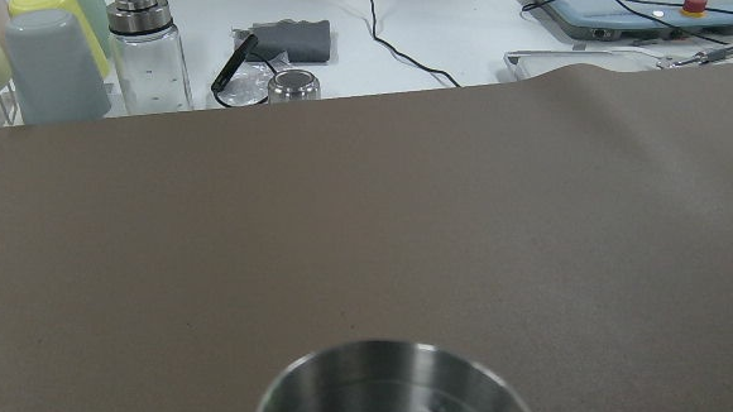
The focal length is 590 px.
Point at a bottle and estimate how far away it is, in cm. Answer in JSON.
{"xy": [144, 36], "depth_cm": 47.3}
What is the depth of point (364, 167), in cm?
40.2
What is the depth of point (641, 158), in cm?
40.6
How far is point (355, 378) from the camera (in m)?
0.196
